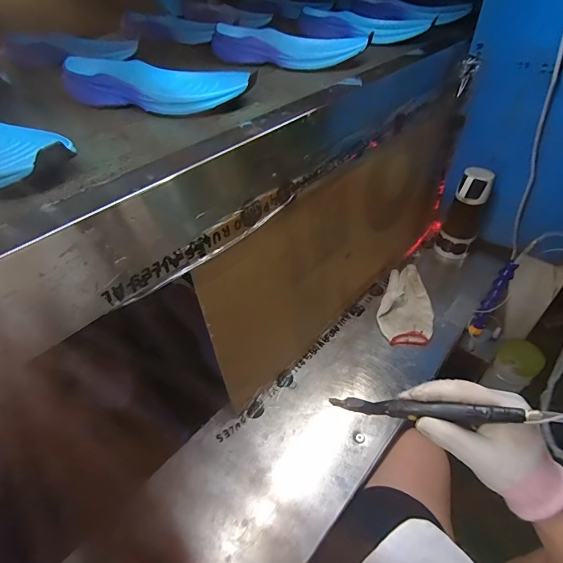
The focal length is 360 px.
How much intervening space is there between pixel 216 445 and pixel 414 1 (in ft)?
3.304

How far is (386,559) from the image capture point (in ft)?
1.105

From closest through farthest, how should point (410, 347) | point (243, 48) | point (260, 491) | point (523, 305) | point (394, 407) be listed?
point (394, 407) < point (260, 491) < point (243, 48) < point (410, 347) < point (523, 305)

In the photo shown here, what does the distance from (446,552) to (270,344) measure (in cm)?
34.8

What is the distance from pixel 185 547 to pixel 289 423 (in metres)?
0.210

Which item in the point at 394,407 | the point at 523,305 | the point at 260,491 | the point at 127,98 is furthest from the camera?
the point at 523,305

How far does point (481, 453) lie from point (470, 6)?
35.36 inches

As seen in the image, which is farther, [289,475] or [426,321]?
[426,321]

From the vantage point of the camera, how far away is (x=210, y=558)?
1.479 feet

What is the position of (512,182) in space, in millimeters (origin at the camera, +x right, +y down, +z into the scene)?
(504, -217, 780)

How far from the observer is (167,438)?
23.05 inches

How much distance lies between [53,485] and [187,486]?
0.586 ft

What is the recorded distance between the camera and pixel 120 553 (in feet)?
1.512

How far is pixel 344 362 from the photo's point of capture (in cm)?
64.5

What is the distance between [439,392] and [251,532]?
1.098 ft

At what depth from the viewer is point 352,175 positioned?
0.567 m

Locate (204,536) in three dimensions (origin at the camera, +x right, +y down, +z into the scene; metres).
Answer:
(-0.101, 0.335, 0.471)

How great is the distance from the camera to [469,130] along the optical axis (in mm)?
747

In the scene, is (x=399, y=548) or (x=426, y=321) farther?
(x=426, y=321)

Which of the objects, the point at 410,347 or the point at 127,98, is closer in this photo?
the point at 127,98

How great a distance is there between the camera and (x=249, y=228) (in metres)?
0.423

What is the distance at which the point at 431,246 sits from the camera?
875 millimetres

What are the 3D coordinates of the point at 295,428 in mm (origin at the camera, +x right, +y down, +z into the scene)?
(21, 230, 560)
